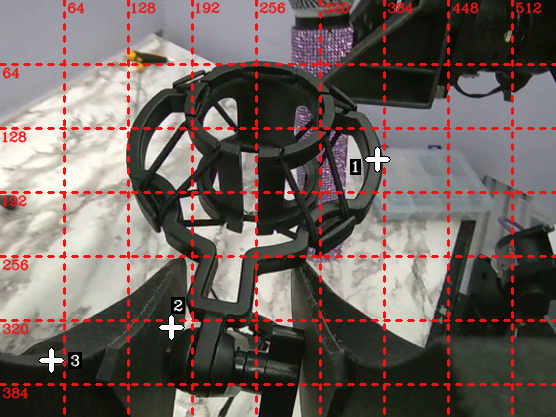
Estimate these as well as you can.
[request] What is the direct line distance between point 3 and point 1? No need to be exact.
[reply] 5 in
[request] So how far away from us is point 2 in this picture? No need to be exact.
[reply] 4 in
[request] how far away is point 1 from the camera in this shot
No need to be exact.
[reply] 6 in
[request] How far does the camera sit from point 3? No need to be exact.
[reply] 2 in
